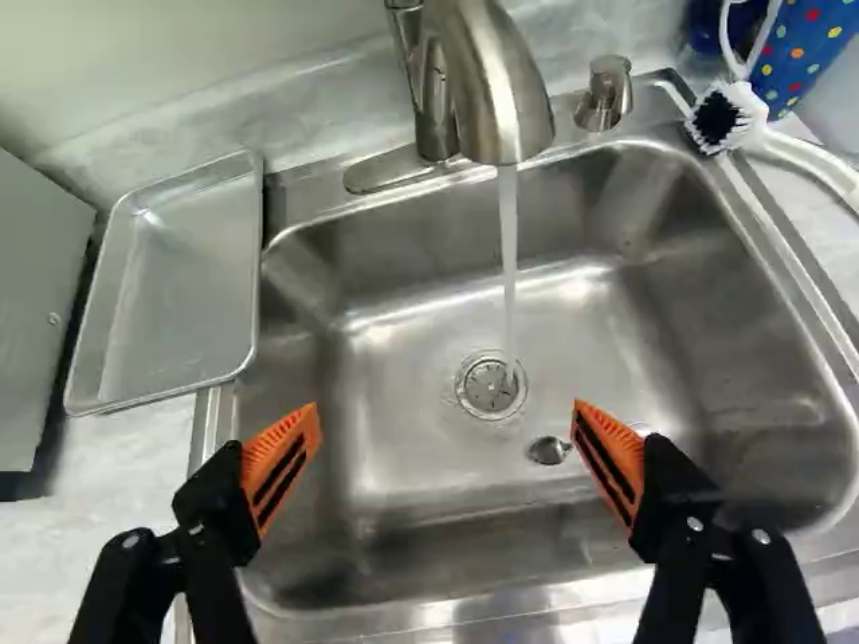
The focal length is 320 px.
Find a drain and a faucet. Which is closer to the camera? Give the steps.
Drain: pixel (487, 395), depth ≈ 50.9 cm
Faucet: pixel (475, 81), depth ≈ 15.8 cm
Depths: 15.8 < 50.9
Closer: faucet
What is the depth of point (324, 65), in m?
0.37
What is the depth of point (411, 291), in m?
0.54
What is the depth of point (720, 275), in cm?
34.4
